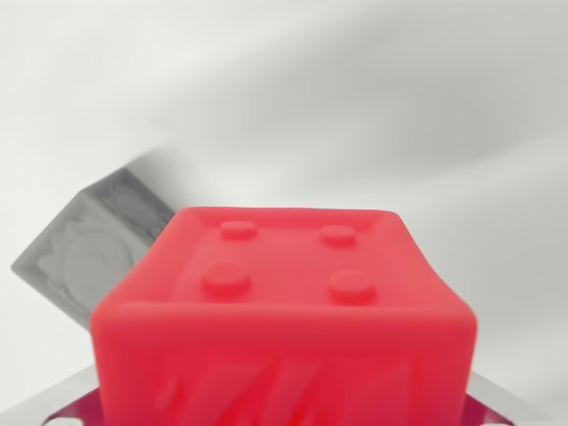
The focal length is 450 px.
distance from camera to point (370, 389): 7 cm
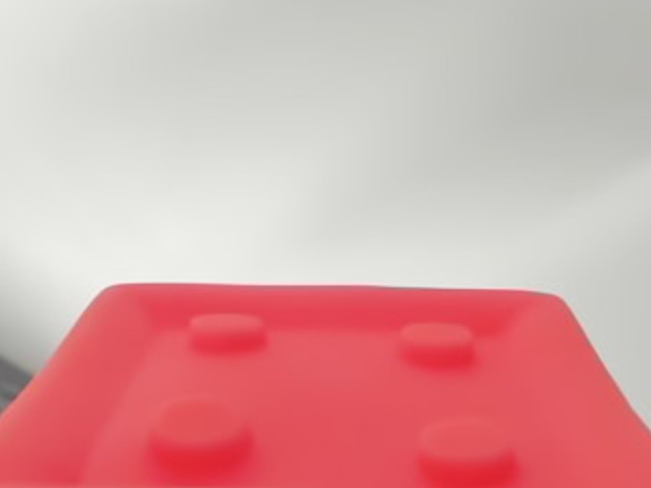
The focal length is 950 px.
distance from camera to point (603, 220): 25 cm
